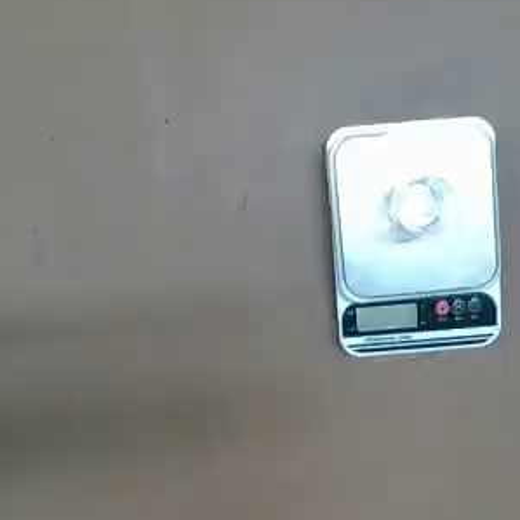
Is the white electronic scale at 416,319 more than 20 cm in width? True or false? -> False
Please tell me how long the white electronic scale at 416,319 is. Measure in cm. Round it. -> Approx. 20 cm
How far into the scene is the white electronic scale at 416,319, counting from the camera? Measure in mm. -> Approx. 608 mm
